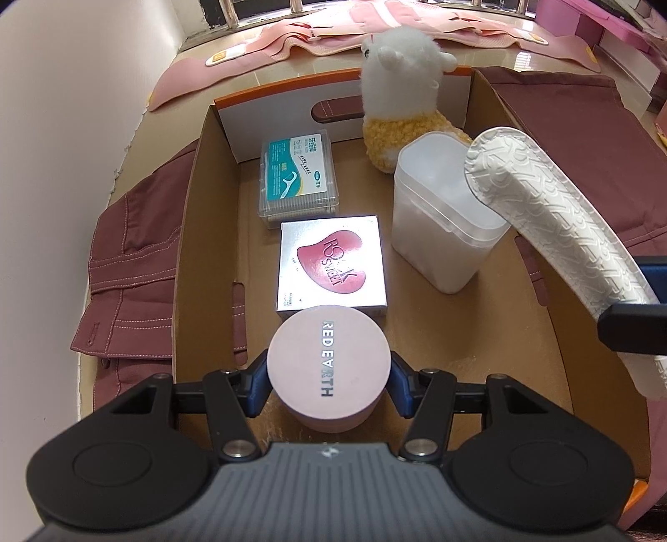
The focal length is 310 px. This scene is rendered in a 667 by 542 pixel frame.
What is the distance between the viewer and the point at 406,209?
162 mm

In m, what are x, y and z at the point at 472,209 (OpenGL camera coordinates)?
(0.065, 0.033, -0.131)

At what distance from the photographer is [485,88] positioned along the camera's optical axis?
198 mm

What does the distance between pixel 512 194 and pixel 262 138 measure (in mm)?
224

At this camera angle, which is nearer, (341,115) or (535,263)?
(535,263)

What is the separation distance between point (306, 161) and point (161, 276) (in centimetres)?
14.6

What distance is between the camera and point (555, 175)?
77mm

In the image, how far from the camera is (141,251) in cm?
23.6

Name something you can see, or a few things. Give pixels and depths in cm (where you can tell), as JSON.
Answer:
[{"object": "clear floss-pick case", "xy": [298, 177]}, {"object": "round pink tin", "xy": [329, 366], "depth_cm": 12.8}, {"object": "cardboard box", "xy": [190, 234], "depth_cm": 16.3}, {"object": "translucent lidded tub", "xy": [442, 225], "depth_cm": 14.2}, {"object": "silver carton", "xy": [332, 271], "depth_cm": 19.3}]

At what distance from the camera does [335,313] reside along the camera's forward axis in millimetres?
143

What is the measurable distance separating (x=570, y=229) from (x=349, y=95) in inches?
8.24

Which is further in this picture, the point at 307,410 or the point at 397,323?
the point at 397,323

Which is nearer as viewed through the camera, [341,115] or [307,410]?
[307,410]

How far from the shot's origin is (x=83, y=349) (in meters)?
0.188

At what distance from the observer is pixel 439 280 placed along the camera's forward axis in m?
0.189

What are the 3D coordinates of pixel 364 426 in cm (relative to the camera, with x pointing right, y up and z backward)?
(2.0, -8.6, -17.1)

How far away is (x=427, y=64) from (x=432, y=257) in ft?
0.398

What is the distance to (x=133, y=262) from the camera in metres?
0.231
